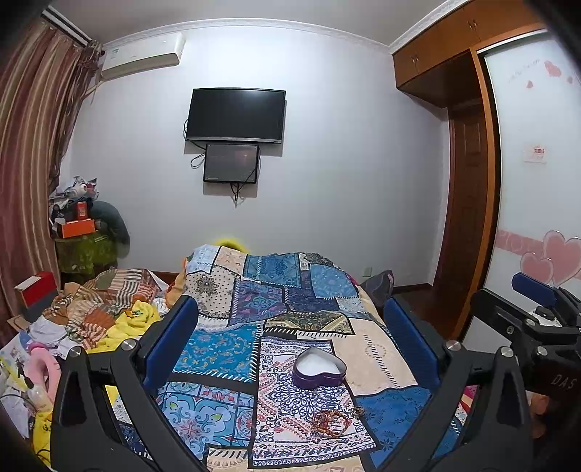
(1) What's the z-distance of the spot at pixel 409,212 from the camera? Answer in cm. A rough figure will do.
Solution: About 193 centimeters
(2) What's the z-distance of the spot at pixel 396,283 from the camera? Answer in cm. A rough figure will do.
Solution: About 208 centimeters
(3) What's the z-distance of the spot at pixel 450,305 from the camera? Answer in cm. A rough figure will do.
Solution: About 167 centimeters
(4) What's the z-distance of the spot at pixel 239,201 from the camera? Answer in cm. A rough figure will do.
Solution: About 166 centimeters
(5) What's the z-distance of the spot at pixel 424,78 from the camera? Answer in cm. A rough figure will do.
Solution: About 130 centimeters
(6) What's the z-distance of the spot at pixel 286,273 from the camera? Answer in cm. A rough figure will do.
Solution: About 101 centimeters
